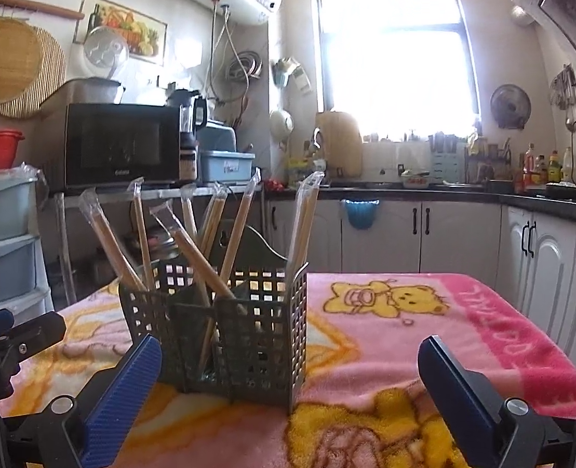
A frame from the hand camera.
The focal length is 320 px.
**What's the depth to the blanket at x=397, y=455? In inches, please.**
approximately 7.3 inches

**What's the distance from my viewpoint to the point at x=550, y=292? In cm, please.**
approximately 68.0 centimeters

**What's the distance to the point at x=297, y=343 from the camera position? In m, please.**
approximately 0.274 meters

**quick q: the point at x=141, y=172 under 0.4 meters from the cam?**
no

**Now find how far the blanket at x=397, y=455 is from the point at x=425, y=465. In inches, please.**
approximately 0.9 inches

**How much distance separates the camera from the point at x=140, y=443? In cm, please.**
approximately 19.8 centimeters

